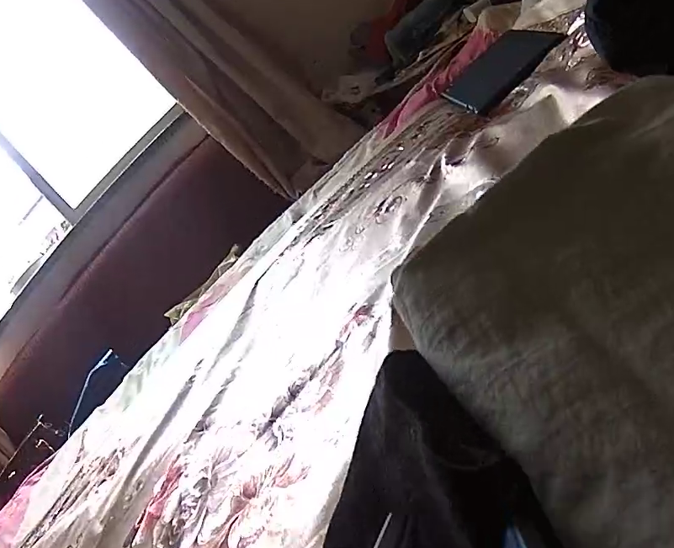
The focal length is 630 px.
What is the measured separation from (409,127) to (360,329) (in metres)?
0.573

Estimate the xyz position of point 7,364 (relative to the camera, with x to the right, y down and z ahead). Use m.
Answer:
(-1.317, 0.291, 2.223)

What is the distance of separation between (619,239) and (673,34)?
26.9cm

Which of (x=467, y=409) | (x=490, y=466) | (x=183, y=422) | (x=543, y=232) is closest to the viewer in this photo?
(x=490, y=466)

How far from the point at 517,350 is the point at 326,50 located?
2.098 m

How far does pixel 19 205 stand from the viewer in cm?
234.4

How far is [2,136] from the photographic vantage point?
7.452 ft

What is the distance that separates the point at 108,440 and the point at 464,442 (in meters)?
0.902

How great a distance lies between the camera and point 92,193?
235.4cm

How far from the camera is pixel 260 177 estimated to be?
6.893 feet

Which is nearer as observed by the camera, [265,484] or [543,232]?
[543,232]

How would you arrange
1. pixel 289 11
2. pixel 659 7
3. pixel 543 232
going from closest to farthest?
pixel 543 232 → pixel 659 7 → pixel 289 11

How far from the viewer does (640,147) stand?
22.1cm

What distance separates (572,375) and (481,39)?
1.047 meters

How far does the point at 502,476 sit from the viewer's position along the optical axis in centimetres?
15.9

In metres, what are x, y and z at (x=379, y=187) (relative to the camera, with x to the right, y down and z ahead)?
(0.051, -0.110, 0.794)

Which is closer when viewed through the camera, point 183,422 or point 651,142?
point 651,142

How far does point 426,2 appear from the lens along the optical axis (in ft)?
5.521

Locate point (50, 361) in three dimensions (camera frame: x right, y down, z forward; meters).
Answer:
(-1.064, 0.275, 2.132)

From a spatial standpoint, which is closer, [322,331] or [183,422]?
[322,331]

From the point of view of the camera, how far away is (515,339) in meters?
0.193

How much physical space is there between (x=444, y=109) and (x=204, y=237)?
1399 mm

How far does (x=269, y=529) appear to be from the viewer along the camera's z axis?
363 millimetres
